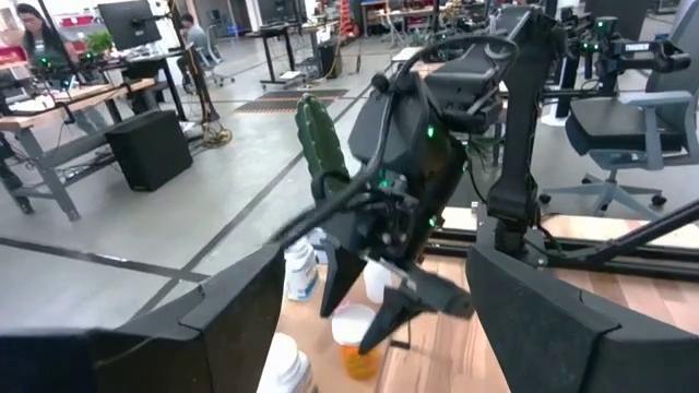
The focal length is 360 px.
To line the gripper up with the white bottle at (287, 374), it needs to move 6.3 cm left.
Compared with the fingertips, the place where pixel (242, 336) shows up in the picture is lower.
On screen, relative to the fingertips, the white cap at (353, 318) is lower.
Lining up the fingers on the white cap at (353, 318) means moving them 0.9 cm left and 17.6 cm down.
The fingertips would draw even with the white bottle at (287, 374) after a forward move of 12.7 cm.
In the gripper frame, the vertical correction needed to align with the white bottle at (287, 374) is 18.0 cm down.
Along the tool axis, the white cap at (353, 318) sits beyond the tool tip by 19.5 cm.
